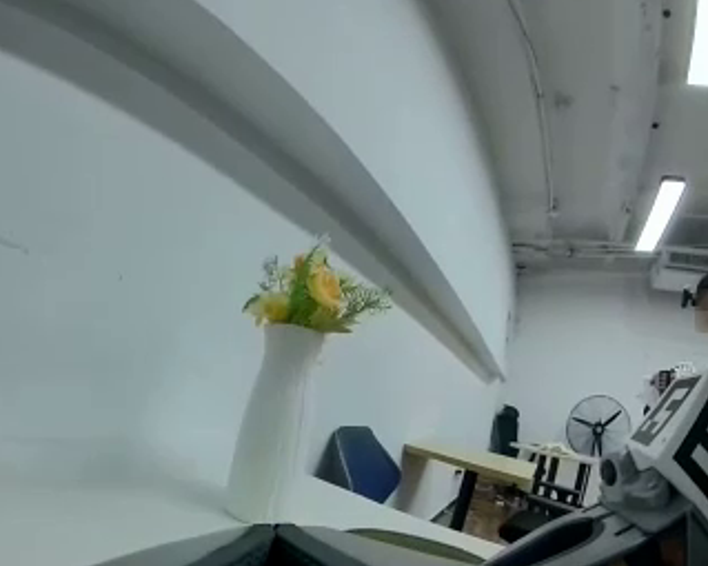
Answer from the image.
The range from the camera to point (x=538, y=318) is 453 centimeters.
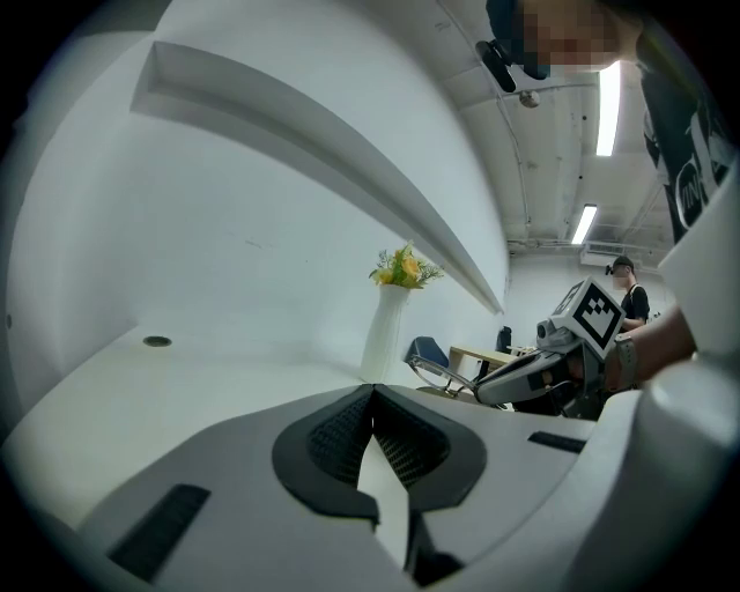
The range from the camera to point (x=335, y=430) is 7 centimeters.
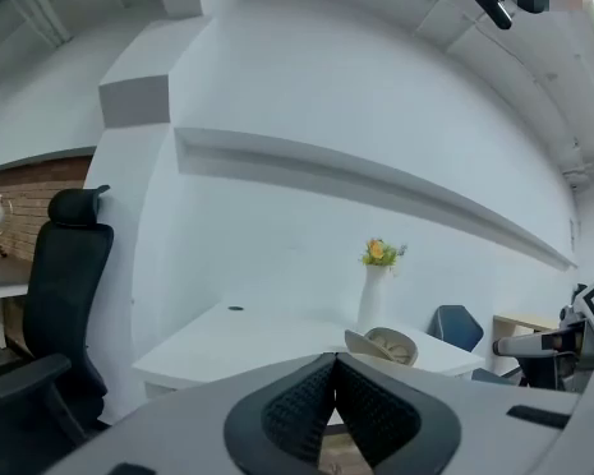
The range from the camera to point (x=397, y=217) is 100 centimeters.
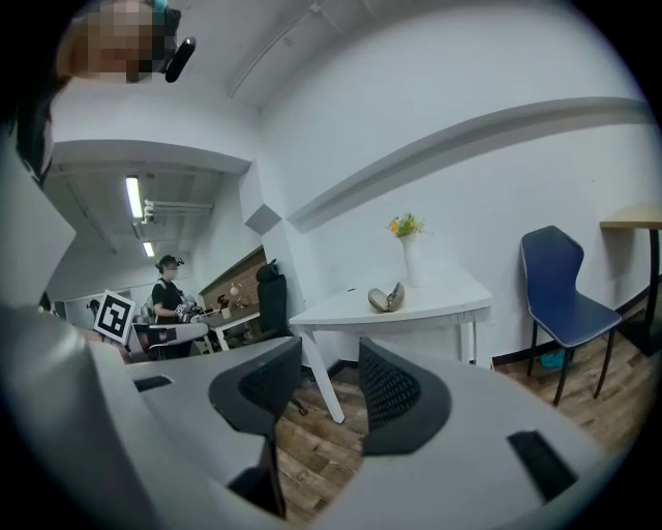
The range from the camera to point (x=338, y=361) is 136 centimeters.
